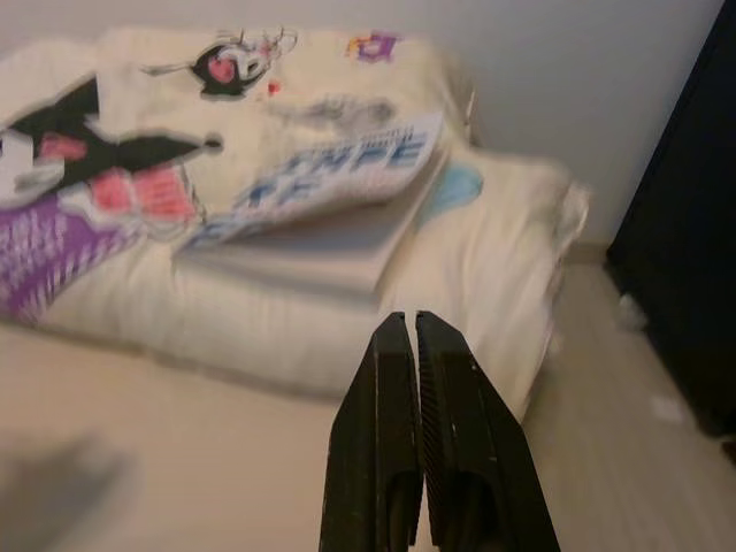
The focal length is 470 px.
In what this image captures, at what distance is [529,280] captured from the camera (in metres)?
0.28

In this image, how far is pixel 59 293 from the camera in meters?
0.32

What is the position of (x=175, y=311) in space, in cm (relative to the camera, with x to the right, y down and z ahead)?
(-12.7, 2.5, 30.9)

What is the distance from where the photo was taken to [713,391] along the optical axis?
0.80 metres

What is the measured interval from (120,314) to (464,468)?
311 mm

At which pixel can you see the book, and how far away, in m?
(334, 189), 0.335 m

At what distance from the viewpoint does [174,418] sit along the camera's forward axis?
0.30 meters

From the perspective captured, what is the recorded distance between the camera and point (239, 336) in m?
0.30

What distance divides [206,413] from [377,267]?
0.15 metres

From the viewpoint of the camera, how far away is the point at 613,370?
36.31 inches

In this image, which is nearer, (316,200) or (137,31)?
(316,200)

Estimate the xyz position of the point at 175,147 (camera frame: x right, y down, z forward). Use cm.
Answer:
(-16.8, -10.9, 40.8)

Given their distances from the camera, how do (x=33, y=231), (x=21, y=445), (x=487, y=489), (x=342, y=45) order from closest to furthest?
1. (x=487, y=489)
2. (x=21, y=445)
3. (x=33, y=231)
4. (x=342, y=45)

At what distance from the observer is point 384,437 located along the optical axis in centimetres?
7.0

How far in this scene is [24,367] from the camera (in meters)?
0.33

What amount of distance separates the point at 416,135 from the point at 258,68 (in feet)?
1.45

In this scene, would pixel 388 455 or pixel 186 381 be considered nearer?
pixel 388 455

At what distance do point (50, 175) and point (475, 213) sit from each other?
0.32m
